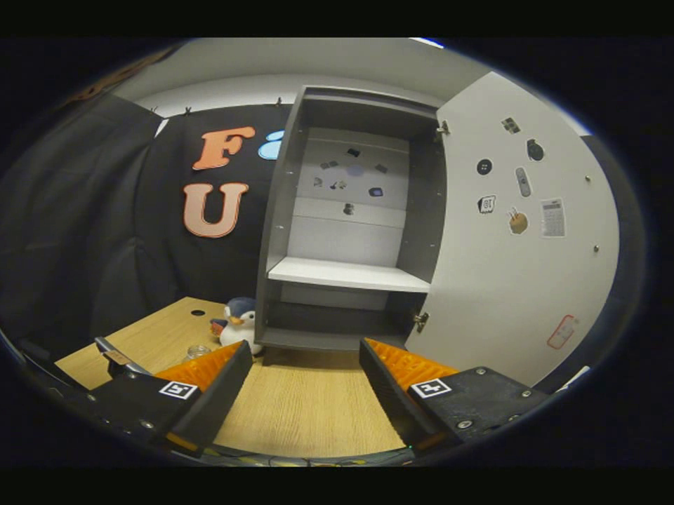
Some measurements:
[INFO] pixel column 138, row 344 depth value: 16 inches
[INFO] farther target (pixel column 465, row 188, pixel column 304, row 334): Pixel column 304, row 334
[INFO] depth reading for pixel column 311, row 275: 22 inches
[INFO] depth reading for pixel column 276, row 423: 12 inches
